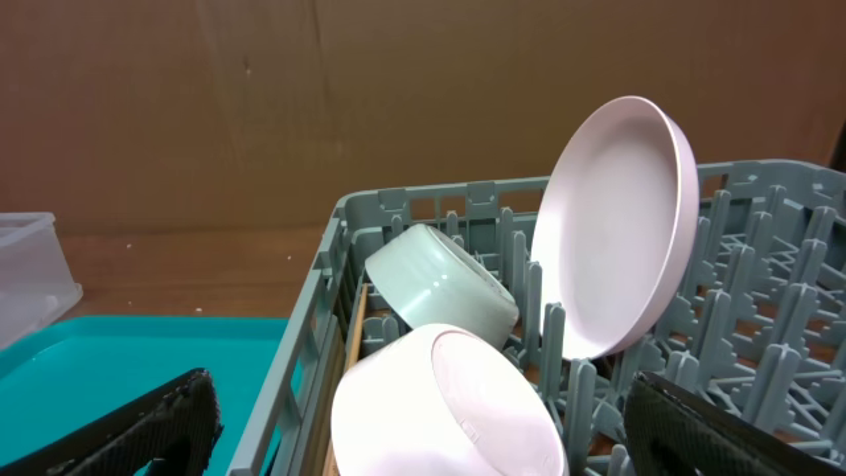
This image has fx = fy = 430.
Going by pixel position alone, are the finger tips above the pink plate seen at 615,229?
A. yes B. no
B.
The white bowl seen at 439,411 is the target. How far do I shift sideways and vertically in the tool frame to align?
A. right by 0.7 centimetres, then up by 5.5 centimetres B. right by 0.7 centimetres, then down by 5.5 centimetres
B.
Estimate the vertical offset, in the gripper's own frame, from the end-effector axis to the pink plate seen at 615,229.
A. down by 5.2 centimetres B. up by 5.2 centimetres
A.
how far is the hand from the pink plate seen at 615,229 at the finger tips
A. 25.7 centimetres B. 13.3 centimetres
A.
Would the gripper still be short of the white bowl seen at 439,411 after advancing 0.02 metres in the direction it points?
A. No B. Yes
B.
